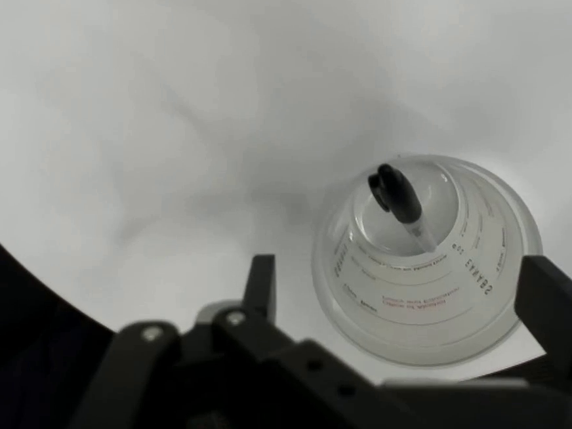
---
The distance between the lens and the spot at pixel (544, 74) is 26.9 centimetres.
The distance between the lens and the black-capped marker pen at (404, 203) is 19.9 centimetres.
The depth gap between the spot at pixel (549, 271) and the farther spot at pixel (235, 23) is 14.9 centimetres.
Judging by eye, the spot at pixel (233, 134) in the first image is 30.6 centimetres from the camera.
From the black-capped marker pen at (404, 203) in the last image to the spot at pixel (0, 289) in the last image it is 60.3 centimetres.
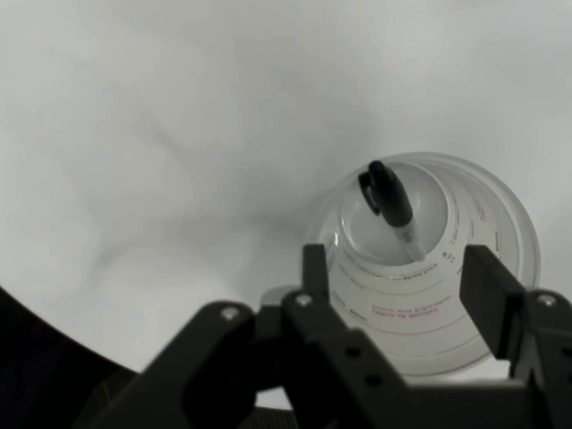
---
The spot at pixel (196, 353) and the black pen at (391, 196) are 10.8 centimetres apart.
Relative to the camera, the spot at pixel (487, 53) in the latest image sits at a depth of 26.8 centimetres.
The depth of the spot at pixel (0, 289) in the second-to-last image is 62.8 centimetres.
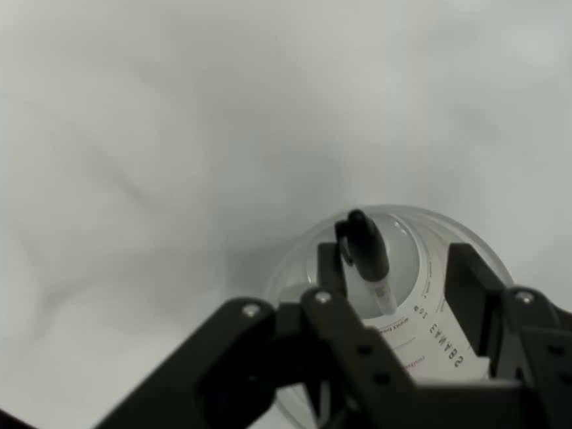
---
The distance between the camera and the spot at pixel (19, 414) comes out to 30.1 centimetres.
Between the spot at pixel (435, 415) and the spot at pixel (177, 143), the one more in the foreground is the spot at pixel (435, 415).
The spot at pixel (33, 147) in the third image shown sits 27.5 centimetres from the camera.
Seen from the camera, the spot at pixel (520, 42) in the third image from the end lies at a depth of 26.7 centimetres.
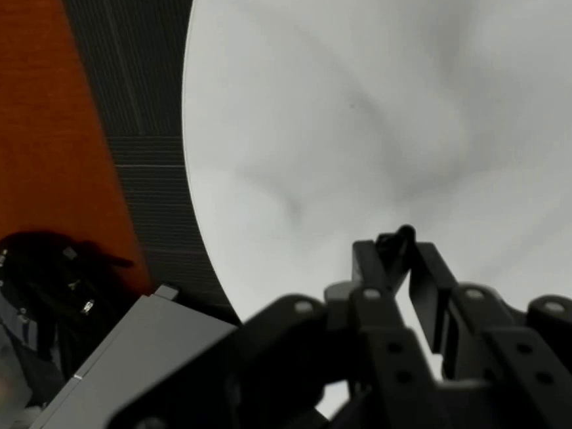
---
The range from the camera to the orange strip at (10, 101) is 128.6 centimetres.
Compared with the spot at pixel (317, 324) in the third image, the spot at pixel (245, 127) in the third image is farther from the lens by 15.4 centimetres.
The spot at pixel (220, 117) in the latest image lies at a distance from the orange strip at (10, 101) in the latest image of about 121.4 centimetres.
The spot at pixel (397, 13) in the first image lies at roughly 27.3 centimetres from the camera.
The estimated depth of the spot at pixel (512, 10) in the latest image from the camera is 23.3 centimetres.
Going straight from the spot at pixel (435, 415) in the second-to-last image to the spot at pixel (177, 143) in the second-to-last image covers 22.2 centimetres.
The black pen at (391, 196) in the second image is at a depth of 18.5 centimetres.
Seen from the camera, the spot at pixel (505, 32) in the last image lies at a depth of 23.8 centimetres.
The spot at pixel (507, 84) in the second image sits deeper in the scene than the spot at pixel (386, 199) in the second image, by 8.4 centimetres.
